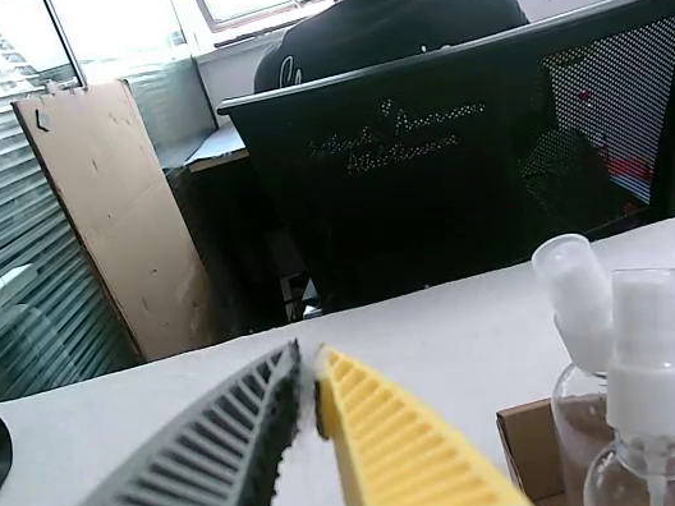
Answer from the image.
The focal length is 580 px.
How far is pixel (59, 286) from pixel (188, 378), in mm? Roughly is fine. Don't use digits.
seven hundred seven millimetres
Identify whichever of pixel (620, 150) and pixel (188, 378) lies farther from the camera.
pixel (620, 150)
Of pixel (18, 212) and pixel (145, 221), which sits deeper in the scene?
pixel (145, 221)
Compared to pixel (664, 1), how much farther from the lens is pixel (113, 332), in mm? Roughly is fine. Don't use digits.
six hundred forty-seven millimetres
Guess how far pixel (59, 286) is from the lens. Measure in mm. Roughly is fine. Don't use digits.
one thousand seventy-six millimetres
